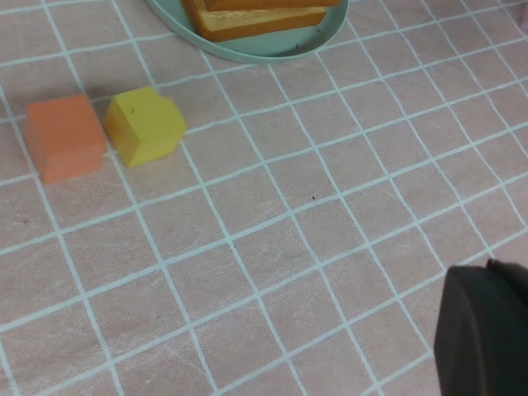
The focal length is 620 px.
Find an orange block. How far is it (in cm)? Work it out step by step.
Pixel: (66, 140)
Edges: (54, 99), (75, 175)
Apparent size = √((75 − 54)² + (175 − 99)²) = 79 px
Physical size ≈ 4.8 cm
Depth = focal length × physical size ÷ apparent size = 620 × 4.8 ÷ 79 = 37.7 cm
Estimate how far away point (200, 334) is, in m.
0.359
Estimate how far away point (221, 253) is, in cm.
38.8
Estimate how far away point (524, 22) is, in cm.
60.5
